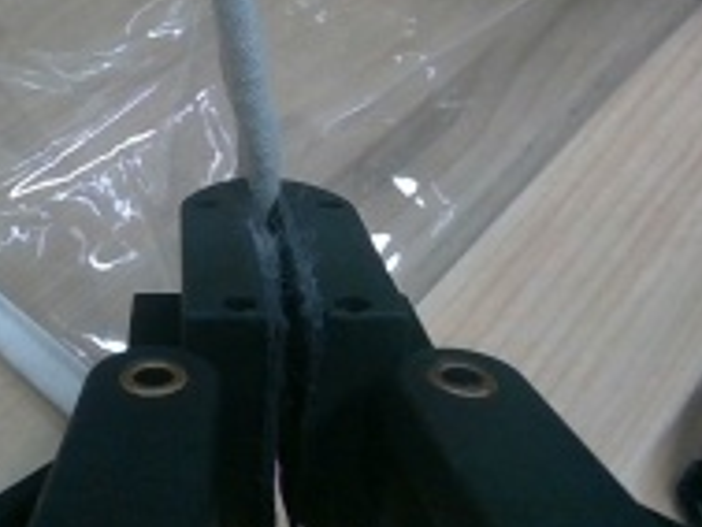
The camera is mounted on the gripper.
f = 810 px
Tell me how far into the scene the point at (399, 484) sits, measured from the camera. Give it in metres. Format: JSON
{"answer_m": 0.079}

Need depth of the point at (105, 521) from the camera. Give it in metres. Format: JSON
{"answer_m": 0.056}

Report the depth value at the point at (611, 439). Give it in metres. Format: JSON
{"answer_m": 0.193}

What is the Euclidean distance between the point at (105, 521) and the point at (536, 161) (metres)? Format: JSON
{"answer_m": 0.201}

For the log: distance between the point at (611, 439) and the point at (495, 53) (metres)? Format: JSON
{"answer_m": 0.127}

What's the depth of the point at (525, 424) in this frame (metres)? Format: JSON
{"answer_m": 0.073}

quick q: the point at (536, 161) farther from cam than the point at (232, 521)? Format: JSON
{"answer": true}

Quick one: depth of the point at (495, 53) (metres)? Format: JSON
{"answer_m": 0.264}

